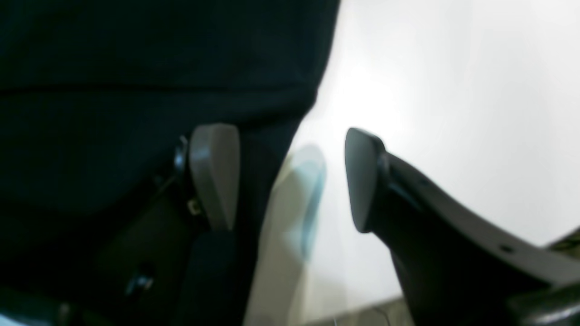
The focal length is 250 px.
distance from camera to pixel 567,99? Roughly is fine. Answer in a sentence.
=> Looking through the camera, pixel 567,99 is about 16 cm away.
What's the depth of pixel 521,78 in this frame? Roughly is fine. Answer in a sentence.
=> The depth of pixel 521,78 is 15 cm.
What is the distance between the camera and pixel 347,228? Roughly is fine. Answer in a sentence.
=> In this image, the depth of pixel 347,228 is roughly 13 cm.
